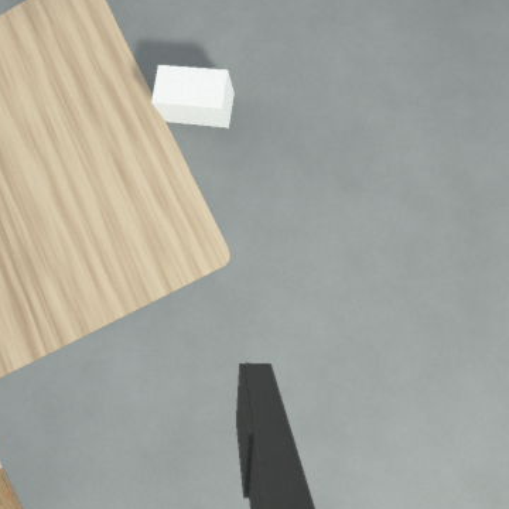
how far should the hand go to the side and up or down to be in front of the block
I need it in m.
0.034 meters right and 0.027 meters up.

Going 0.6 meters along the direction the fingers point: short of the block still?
no

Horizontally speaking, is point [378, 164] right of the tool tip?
yes

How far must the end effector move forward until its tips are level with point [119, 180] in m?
Around 0.277 meters forward.

